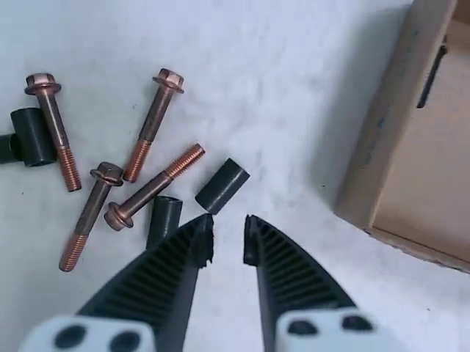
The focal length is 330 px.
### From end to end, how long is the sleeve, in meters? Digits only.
0.036

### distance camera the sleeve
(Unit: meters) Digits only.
0.207

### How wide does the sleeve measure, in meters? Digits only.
0.018

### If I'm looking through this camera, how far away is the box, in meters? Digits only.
0.202

